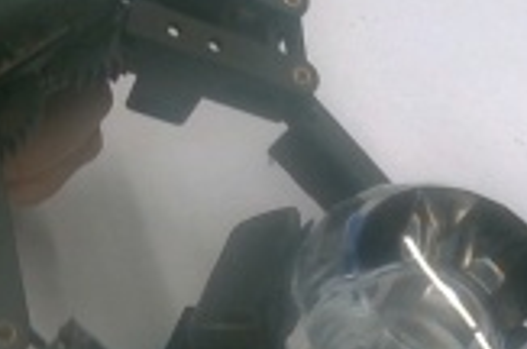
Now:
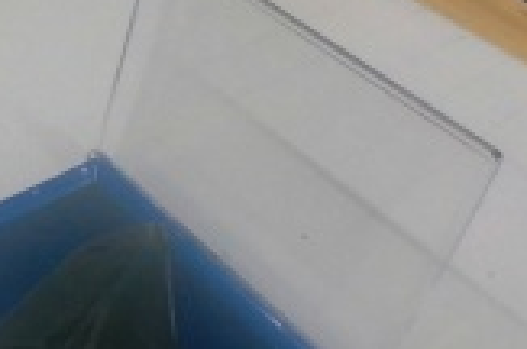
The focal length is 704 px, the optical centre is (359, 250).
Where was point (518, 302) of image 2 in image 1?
out of view
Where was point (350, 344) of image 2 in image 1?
out of view
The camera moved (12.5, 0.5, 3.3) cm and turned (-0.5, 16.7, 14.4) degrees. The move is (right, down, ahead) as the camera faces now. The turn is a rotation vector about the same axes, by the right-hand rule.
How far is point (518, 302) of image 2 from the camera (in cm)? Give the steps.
Match in image 1: out of view, so can't triangulate
Depth: about 26.6 cm
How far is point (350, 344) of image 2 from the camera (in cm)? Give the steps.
Match in image 1: out of view, so can't triangulate
Depth: about 23.9 cm
